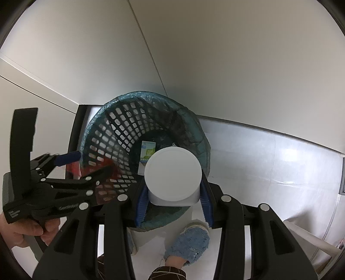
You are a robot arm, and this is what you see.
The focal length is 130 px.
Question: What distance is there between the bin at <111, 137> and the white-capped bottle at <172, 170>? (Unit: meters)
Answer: They're about 0.300 meters apart.

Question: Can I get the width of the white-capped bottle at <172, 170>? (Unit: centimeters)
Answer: 4.0 centimeters, roughly.

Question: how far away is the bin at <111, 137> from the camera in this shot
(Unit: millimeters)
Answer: Looks like 335 millimeters.

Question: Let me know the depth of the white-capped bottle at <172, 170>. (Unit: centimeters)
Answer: 9.2 centimeters, roughly.

